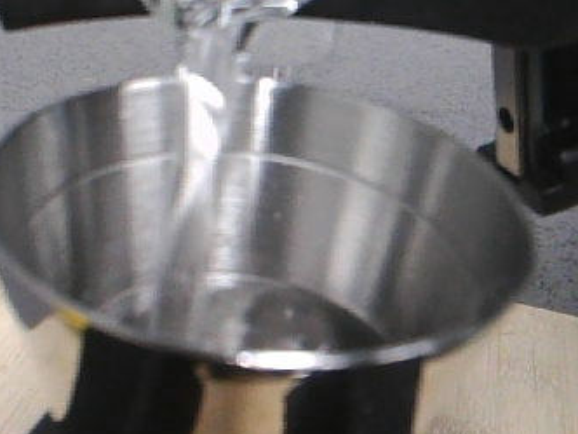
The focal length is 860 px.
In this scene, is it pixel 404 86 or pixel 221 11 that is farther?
pixel 404 86

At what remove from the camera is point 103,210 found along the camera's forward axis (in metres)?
0.090

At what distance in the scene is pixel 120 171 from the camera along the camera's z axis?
0.090 m

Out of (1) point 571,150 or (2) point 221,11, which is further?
(1) point 571,150

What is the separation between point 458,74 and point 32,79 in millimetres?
302

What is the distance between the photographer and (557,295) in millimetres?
401

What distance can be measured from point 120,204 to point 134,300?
0.011 meters

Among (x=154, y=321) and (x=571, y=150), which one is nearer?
(x=154, y=321)

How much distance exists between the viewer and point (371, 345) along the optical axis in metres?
0.099

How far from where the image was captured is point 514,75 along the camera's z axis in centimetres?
13.4

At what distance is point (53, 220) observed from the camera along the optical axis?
8.4 cm

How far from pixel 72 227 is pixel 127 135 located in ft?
0.037

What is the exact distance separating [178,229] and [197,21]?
0.023 m

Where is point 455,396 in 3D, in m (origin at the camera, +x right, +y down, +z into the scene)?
(0.057, 0.062, 0.308)

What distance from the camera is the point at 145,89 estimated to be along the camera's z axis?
0.292 ft

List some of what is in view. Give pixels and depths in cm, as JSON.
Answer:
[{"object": "steel jigger", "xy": [253, 262], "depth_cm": 9.8}]

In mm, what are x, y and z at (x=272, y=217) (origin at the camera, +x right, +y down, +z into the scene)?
(-2, 0, 97)

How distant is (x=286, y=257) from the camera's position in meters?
0.098
